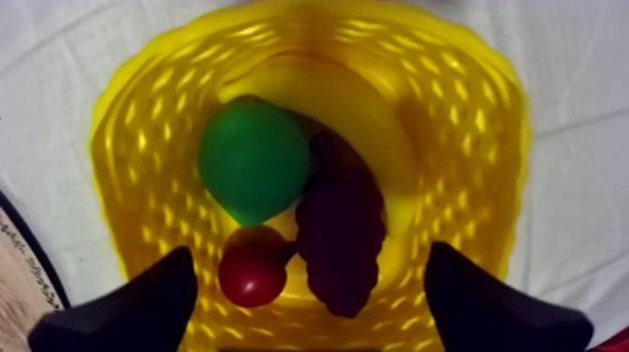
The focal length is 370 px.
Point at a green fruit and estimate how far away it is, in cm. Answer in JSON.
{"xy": [254, 154], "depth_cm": 16.7}
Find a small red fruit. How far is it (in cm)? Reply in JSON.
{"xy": [258, 252], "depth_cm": 22.4}
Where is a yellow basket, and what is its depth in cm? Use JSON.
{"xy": [358, 63], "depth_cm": 19.8}
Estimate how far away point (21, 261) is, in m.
0.256
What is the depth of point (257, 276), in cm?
22.0
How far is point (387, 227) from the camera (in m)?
0.224
